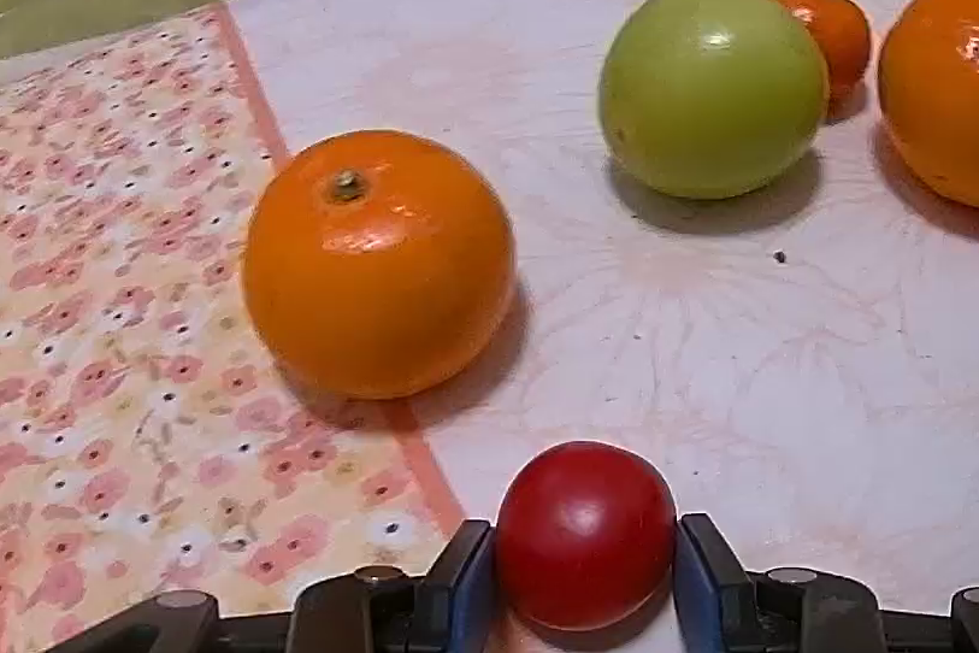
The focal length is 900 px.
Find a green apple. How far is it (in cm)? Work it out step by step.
Position in the image: (714, 80)
Opposite edges: (613, 42), (810, 141)
Size in pixels = √((810 - 613)² + (141 - 42)²) = 220 px
Physical size ≈ 5.2 cm
Distance from the camera = focal length × physical size / size in pixels = 900 × 5.2 / 220 = 21.3 cm
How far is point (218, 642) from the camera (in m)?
0.094
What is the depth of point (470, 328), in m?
0.179
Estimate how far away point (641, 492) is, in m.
0.144
